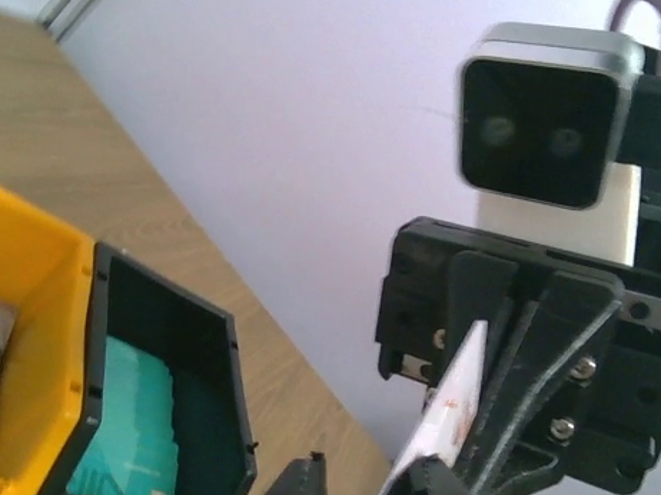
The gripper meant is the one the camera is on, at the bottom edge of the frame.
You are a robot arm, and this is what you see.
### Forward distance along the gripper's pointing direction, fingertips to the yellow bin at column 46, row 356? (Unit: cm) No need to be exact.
19

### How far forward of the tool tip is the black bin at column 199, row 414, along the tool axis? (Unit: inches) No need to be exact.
10

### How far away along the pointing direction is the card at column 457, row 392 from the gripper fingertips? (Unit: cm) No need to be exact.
2

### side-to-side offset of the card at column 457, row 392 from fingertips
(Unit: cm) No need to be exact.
right by 2

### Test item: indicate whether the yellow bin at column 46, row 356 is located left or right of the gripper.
left

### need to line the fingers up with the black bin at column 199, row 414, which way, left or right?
left

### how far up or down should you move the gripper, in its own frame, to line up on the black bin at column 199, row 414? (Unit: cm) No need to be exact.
down by 18

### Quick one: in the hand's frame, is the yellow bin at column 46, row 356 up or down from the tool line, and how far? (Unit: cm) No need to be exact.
down by 9

